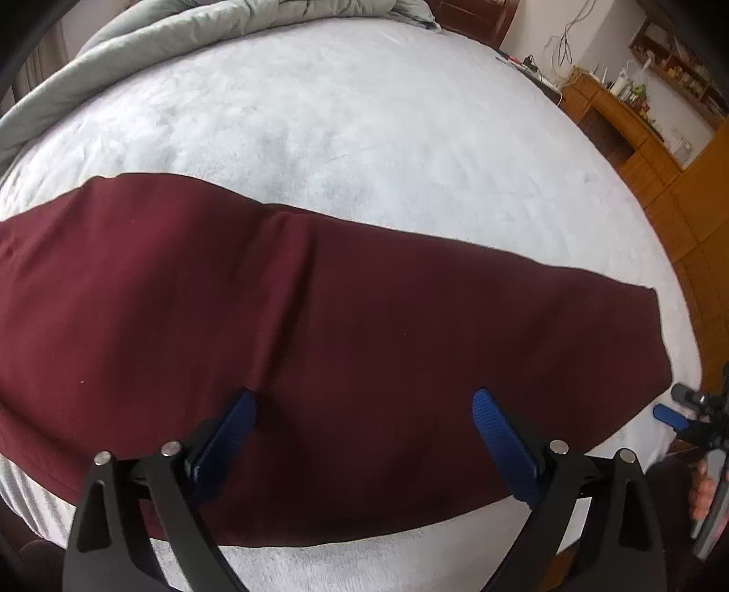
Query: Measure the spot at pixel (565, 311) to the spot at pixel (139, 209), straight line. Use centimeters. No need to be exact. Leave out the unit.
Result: 31
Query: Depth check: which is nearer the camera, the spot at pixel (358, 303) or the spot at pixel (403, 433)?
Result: spot at pixel (403, 433)
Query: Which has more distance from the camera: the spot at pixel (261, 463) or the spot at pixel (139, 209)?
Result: spot at pixel (139, 209)
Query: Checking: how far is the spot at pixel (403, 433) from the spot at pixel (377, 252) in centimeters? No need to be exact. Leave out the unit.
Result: 10
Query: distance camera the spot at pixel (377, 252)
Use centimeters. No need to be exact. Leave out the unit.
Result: 16
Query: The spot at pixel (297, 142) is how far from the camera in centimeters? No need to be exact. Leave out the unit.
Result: 19
